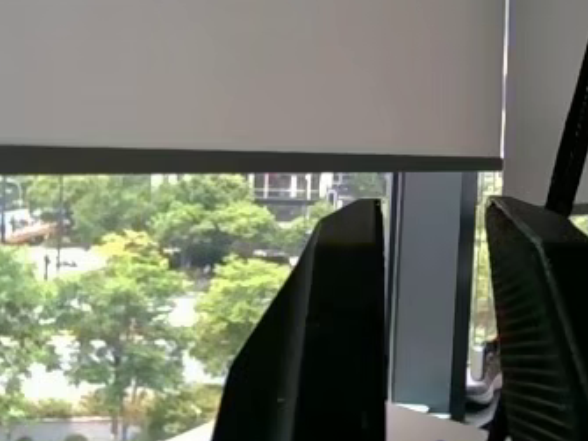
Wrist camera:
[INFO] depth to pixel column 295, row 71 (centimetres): 71
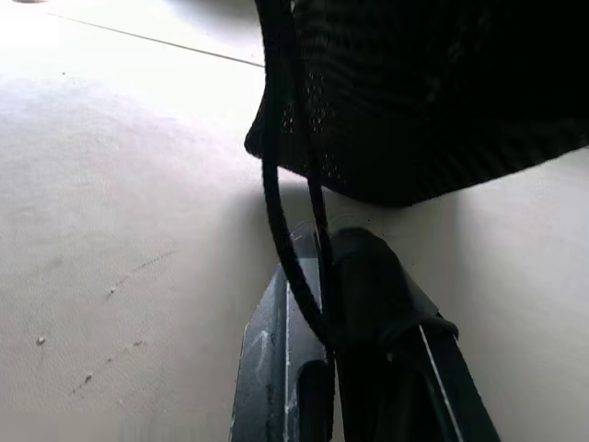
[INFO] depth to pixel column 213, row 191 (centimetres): 14
